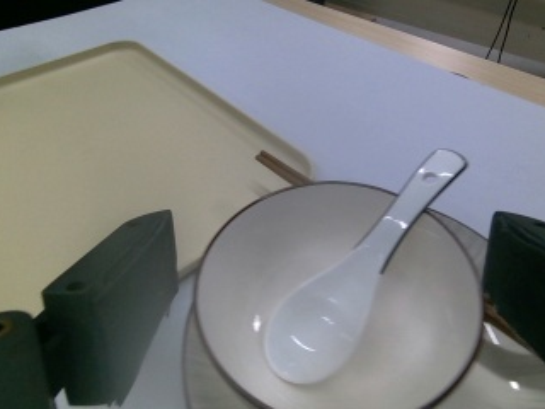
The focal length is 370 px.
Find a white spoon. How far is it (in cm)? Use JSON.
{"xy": [361, 273], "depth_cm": 17.7}
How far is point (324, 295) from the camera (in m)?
0.182
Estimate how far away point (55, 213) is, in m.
0.282
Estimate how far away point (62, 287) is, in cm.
6.1
